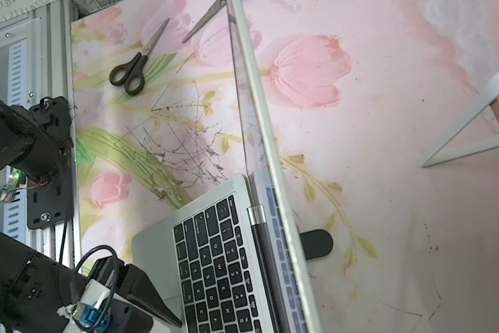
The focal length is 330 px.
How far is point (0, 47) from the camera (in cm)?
63.8
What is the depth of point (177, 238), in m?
0.363
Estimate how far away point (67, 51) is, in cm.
59.2
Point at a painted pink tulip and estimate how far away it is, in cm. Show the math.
Pixel: (312, 62)
Endpoints: (270, 71), (349, 71)
Apparent size = 349 - 270 = 79 px
Actual size ≈ 10.7 cm
Depth = focal length × actual size / apparent size = 330 × 10.7 / 79 = 44.7 cm
